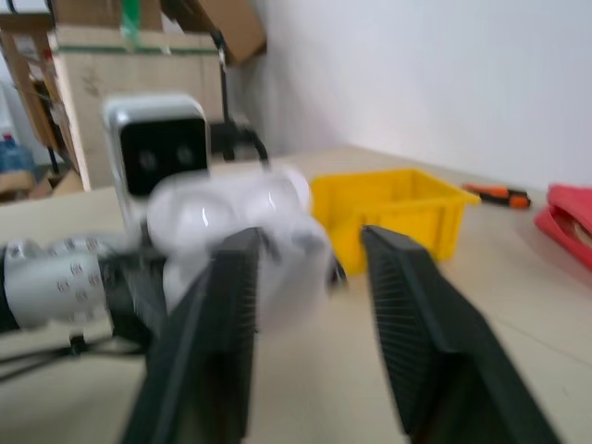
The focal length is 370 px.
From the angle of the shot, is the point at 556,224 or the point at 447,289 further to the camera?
the point at 556,224

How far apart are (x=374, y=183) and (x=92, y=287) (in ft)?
1.157

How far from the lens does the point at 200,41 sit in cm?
95.4

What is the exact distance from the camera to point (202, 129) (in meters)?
0.187

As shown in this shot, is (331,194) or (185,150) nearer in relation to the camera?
(185,150)

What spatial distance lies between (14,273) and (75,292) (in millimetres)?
37

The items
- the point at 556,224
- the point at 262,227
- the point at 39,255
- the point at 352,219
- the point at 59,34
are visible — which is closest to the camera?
the point at 262,227

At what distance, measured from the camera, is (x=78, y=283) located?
218mm

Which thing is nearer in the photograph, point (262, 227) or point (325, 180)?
point (262, 227)

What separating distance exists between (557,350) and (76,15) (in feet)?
3.365

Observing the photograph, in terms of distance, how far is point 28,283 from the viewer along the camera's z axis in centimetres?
21.3

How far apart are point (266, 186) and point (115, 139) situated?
8.6 cm

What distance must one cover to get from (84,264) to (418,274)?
21.1 cm

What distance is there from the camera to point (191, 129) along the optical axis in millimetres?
184

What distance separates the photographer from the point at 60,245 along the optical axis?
0.765 feet

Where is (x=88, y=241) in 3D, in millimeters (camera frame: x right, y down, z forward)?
(-130, 13, 233)

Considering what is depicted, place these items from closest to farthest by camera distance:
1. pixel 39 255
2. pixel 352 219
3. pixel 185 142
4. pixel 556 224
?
pixel 185 142, pixel 39 255, pixel 352 219, pixel 556 224

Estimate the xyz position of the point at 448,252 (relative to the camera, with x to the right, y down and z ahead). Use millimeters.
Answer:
(173, 34, 405)

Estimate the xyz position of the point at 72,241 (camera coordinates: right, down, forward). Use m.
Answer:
(-0.141, 0.013, 0.234)

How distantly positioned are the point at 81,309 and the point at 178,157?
11.7 centimetres

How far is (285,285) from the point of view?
115 millimetres

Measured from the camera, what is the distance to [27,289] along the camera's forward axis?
213 millimetres

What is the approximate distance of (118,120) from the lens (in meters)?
0.165
